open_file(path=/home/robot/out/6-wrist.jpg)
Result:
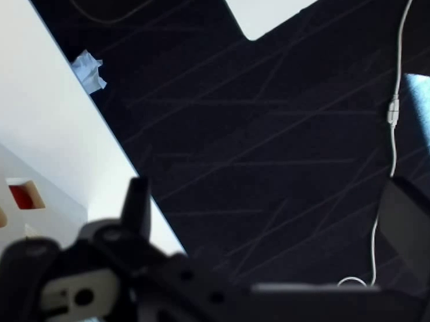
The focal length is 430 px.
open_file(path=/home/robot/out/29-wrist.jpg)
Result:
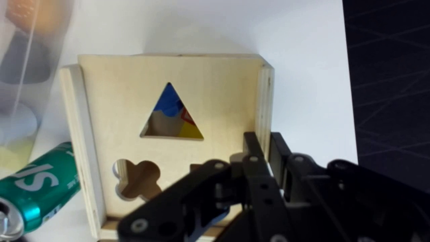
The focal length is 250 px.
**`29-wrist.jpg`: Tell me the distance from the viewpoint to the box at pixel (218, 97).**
Looks like 0.161 m.

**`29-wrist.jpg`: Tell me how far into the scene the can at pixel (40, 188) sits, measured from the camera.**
0.256 m from the camera.

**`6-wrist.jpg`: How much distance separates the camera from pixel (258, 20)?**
It's roughly 0.238 m from the lens.

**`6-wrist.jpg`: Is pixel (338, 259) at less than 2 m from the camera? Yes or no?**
yes

